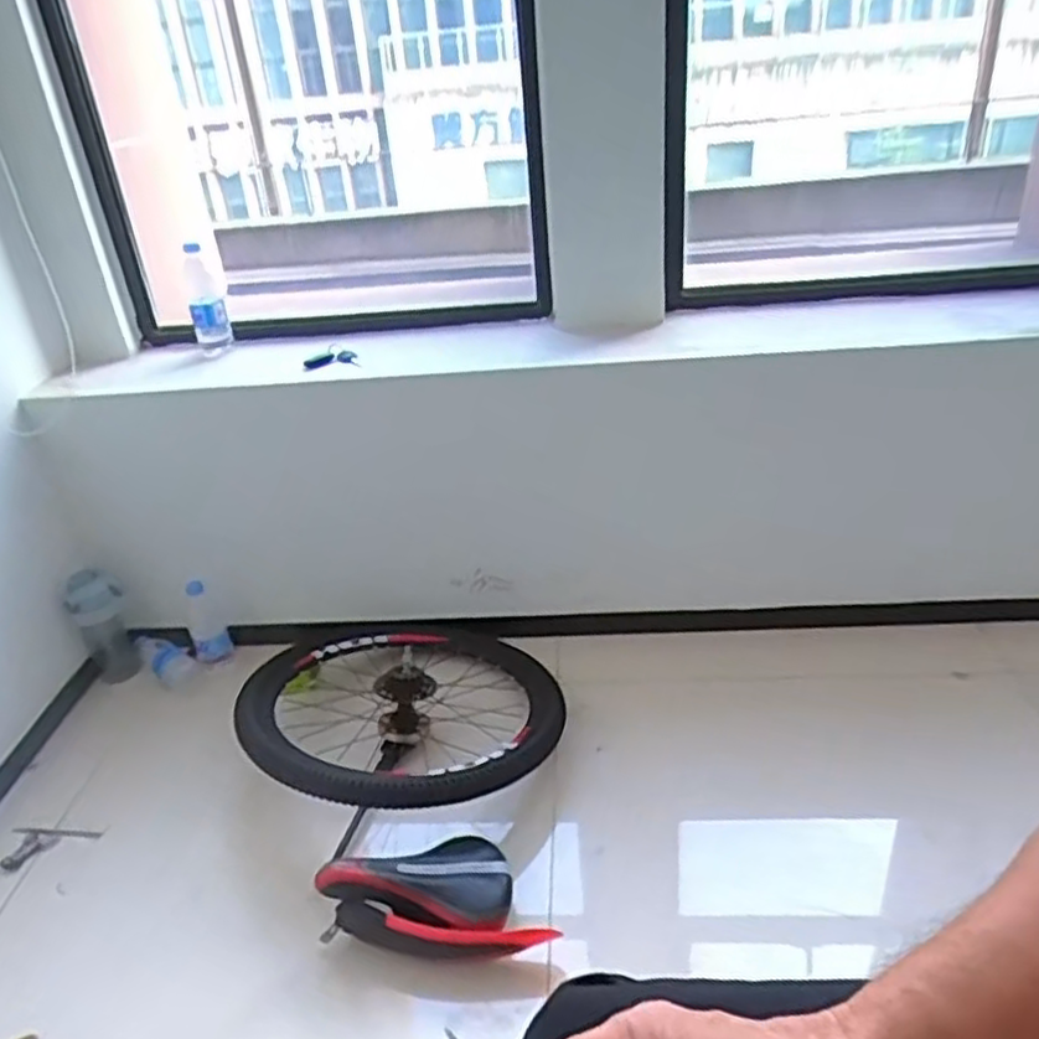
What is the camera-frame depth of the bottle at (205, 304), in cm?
150.8
